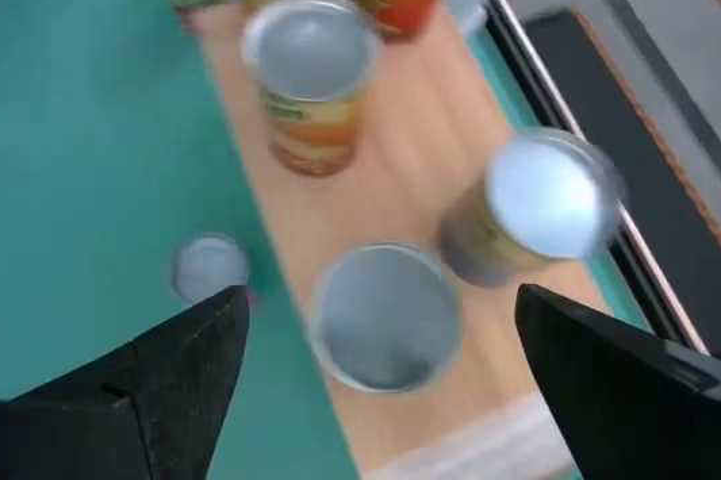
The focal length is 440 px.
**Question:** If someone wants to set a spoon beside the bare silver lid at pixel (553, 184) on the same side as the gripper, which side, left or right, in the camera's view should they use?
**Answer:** left

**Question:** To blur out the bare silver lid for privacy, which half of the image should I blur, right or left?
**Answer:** right

